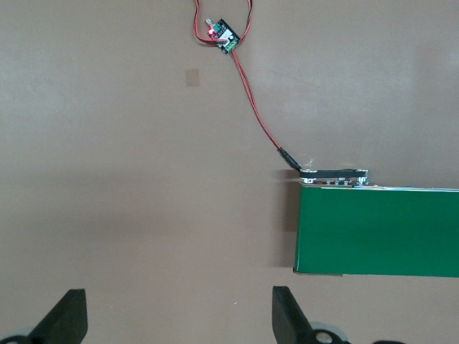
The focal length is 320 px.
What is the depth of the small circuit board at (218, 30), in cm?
53.6
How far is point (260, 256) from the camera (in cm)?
60.4
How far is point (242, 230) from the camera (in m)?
0.60
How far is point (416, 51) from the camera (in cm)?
53.6
